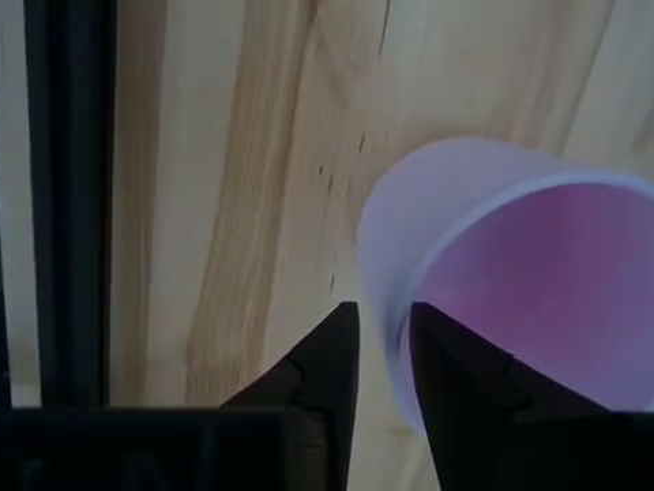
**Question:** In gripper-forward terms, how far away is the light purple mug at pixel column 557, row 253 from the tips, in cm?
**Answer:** 4.3 centimetres

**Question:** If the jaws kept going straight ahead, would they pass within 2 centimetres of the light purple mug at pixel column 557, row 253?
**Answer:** no

